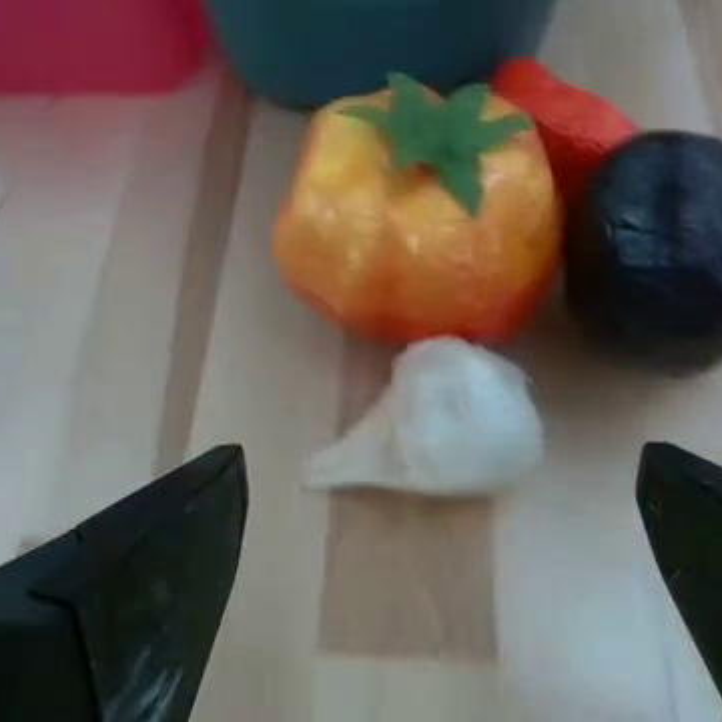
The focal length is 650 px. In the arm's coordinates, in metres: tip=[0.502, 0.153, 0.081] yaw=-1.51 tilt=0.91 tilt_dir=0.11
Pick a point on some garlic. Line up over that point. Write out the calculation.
Garlic: pixel (434, 420)
Spot straight below the gripper: (438, 583)
Offset right in the picture ≈ 0.000 m
Offset up in the picture ≈ 0.029 m
Picture right, in the arm's axes = (cos(yaw), sin(yaw)) = (cos(-1.51), sin(-1.51)) = (0.061, -0.998)
Picture up, in the arm's axes = (-sin(yaw), cos(yaw)) = (0.998, 0.061)
Move = offset right * picture right + offset up * picture up = 0.000 * (0.061, -0.998) + 0.029 * (0.998, 0.061) = (0.029, 0.002) m
Goal = tip + move = (0.502, 0.153) + (0.029, 0.002) = (0.531, 0.155) m
Length of the move = sqrt(0.029^2 + 0.002^2) = 0.029 m
Lined up before moving (within 0.02 m)? 0.029 >= 0.02, so no
